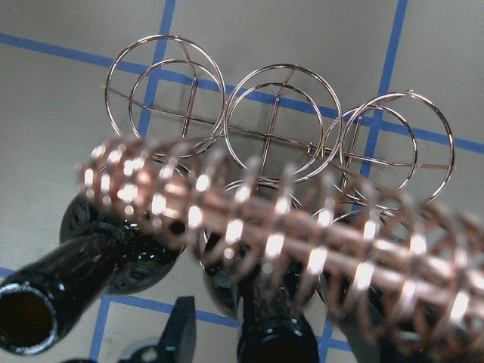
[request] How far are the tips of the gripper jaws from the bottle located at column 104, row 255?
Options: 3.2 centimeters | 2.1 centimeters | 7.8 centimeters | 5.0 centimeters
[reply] 7.8 centimeters
